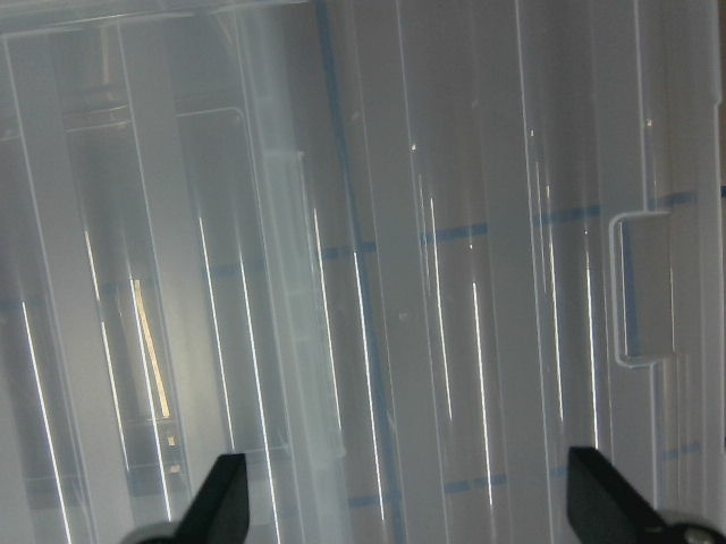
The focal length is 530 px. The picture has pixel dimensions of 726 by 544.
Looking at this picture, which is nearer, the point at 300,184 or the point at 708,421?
the point at 300,184

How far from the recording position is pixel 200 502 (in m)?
0.119

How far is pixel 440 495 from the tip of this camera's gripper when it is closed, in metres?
0.382

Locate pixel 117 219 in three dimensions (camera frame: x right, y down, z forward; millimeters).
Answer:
(-217, -46, 461)

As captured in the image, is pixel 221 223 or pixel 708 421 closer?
pixel 221 223

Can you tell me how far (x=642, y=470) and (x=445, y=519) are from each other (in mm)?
196

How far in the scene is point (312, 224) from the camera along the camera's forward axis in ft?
1.537

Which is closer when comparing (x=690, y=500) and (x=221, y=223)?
(x=221, y=223)

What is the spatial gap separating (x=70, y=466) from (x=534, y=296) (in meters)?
0.457

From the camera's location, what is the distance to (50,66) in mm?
443

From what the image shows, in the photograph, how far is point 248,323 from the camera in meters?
0.476

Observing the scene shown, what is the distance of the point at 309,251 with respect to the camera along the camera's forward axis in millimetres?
471

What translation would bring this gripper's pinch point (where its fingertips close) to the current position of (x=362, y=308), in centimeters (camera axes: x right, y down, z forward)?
(-1.4, -2.4, 31.9)

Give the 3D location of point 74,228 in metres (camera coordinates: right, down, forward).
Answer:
(-0.255, -0.038, 0.461)

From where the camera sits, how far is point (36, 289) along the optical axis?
18.39 inches

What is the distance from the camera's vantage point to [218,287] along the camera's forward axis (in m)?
0.471

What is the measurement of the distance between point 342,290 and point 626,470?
0.325m

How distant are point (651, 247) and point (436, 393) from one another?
0.779 ft

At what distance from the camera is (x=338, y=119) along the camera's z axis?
457mm

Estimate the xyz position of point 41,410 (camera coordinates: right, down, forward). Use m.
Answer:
(-0.297, 0.127, 0.481)

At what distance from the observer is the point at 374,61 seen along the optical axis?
45.2 cm

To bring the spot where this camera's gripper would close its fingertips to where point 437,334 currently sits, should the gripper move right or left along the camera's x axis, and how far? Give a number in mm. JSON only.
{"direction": "right", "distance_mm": 54}

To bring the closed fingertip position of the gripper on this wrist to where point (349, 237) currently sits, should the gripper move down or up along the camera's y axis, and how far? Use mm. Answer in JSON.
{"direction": "up", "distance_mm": 89}

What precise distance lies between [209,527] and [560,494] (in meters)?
0.481

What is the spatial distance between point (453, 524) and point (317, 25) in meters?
0.473
